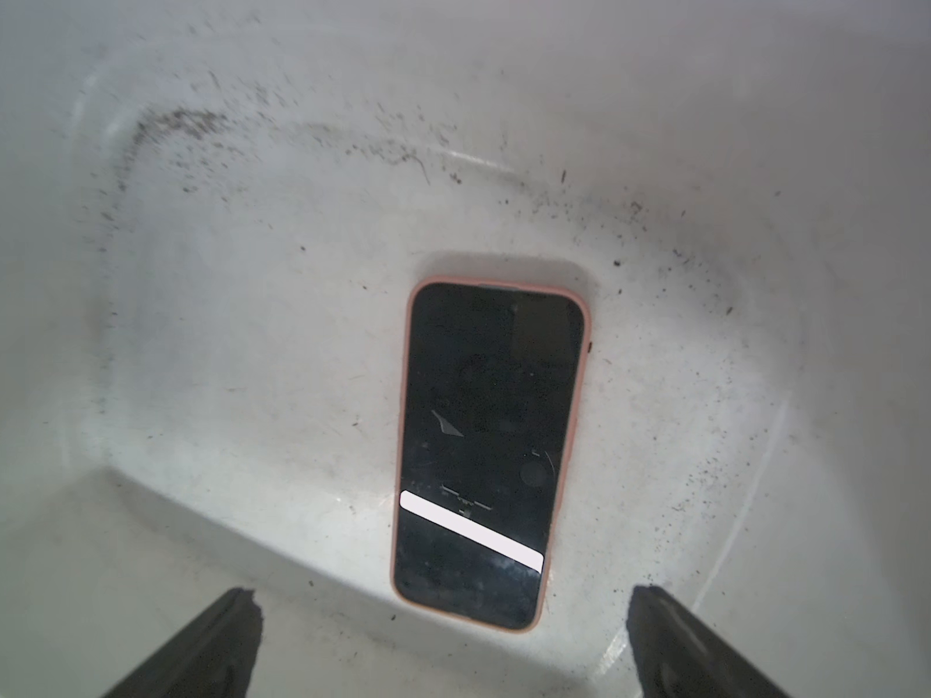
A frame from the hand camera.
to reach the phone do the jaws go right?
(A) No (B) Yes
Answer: B
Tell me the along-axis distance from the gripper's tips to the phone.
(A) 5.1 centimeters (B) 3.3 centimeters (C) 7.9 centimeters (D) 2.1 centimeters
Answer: C
